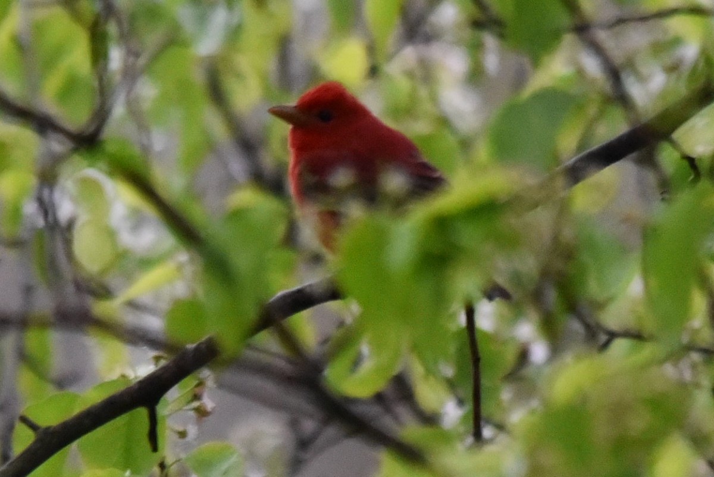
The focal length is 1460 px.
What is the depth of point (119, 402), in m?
0.624
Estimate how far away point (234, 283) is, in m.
0.463
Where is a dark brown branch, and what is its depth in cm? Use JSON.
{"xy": [474, 373], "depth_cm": 62.2}
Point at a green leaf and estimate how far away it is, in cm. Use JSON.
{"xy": [243, 265], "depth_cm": 46.3}
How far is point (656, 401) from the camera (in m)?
0.469
